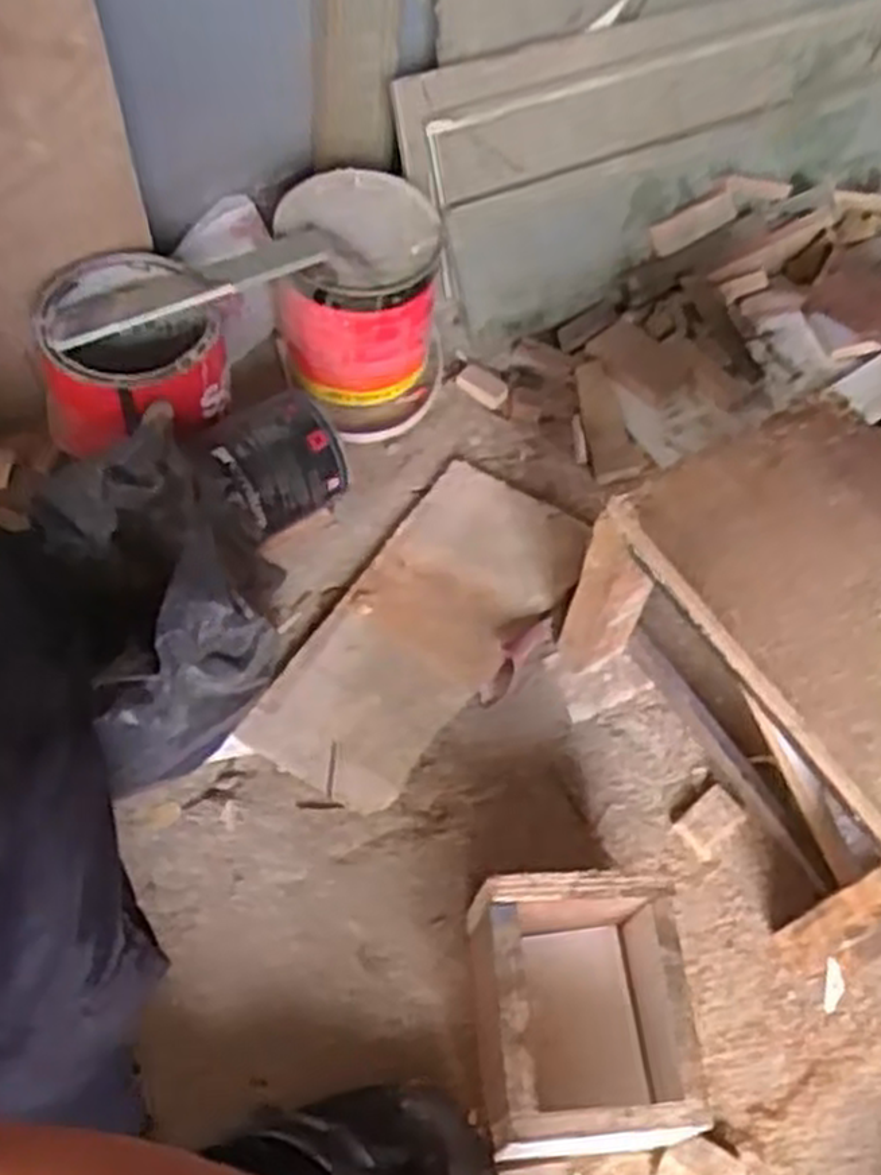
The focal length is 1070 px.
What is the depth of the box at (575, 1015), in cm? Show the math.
Endpoints: (591, 870), (591, 1157)
Real size ≈ 19.2 cm
Apparent size = 1157 − 870 = 287 px
Distance from the camera = focal length × real size / apparent size = 1070 × 19.2 / 287 = 71.6 cm
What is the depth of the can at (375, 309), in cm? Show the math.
Endpoints: (357, 168), (357, 407)
Real size ≈ 23.0 cm
Apparent size = 407 − 168 = 239 px
Distance from the camera = focal length × real size / apparent size = 1070 × 23.0 / 239 = 103.0 cm
